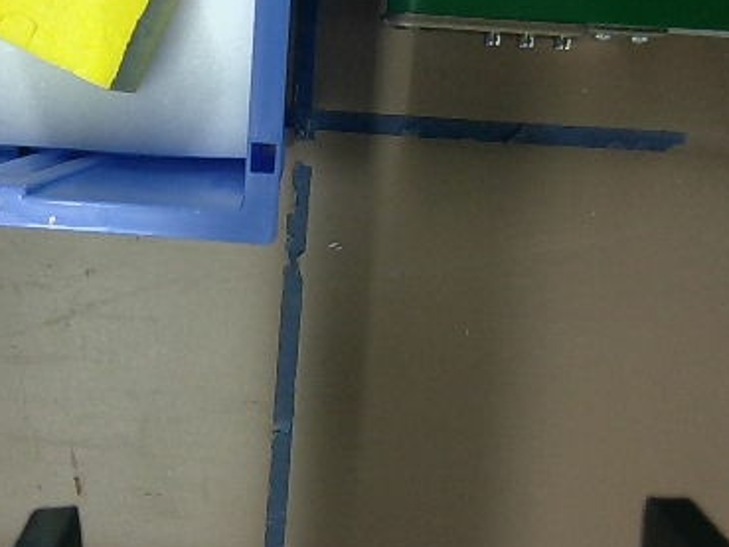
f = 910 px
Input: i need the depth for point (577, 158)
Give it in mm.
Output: 449
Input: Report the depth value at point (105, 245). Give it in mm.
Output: 446
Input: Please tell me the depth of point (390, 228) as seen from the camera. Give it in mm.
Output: 451
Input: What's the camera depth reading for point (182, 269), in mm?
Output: 450
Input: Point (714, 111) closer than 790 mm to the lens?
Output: yes
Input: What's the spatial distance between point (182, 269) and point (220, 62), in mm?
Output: 109
